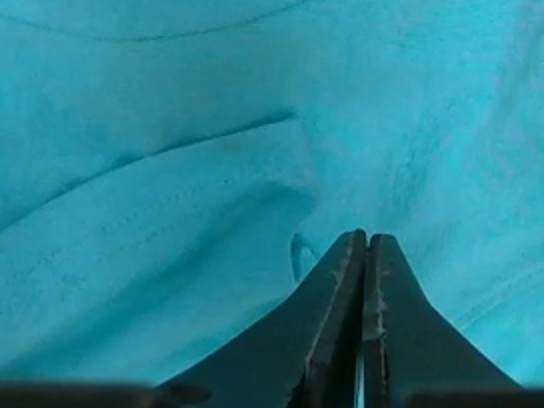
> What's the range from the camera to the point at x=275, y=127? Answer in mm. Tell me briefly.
Approximately 195mm.
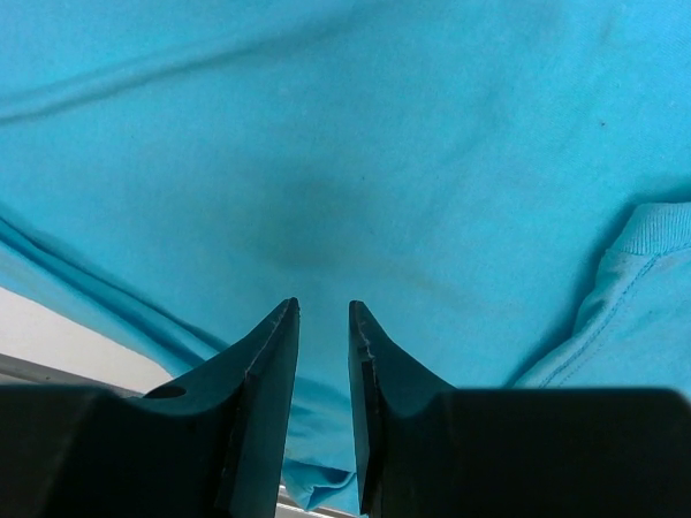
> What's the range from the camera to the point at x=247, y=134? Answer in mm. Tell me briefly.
Approximately 162mm.
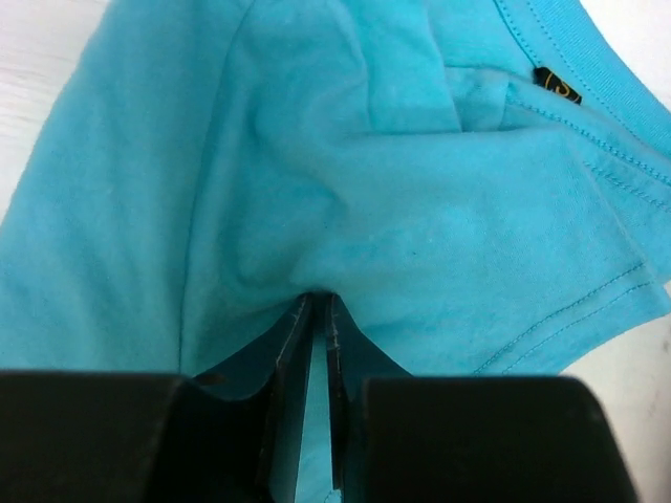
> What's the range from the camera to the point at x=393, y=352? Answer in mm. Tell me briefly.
Approximately 93mm.
